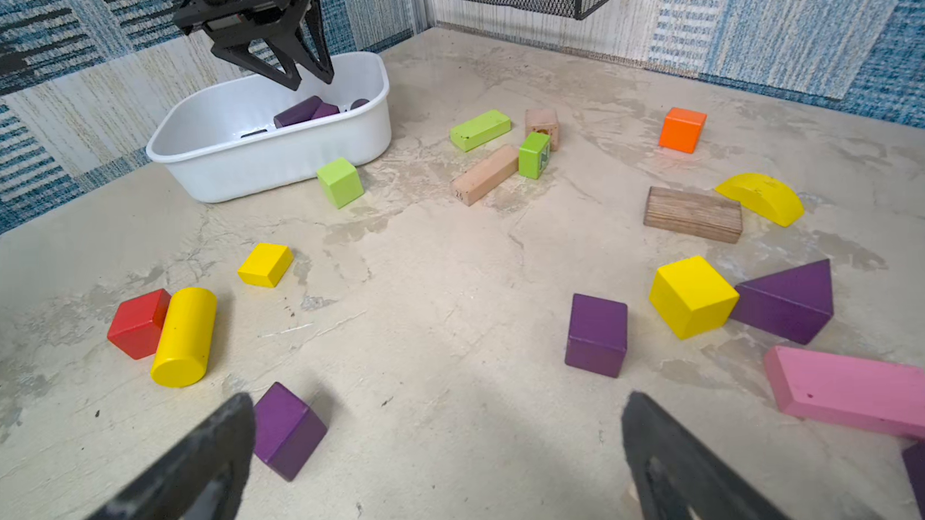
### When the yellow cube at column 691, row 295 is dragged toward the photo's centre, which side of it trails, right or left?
Right.

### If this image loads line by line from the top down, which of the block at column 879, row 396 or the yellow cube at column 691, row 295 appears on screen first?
The yellow cube.

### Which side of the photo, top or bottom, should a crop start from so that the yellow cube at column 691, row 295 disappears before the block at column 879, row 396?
Top.

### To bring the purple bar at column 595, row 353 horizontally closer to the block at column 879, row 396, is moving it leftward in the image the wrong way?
Yes.

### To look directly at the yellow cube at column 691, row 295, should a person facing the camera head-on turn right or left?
Left.

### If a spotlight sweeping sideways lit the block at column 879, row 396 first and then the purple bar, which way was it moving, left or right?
Left.

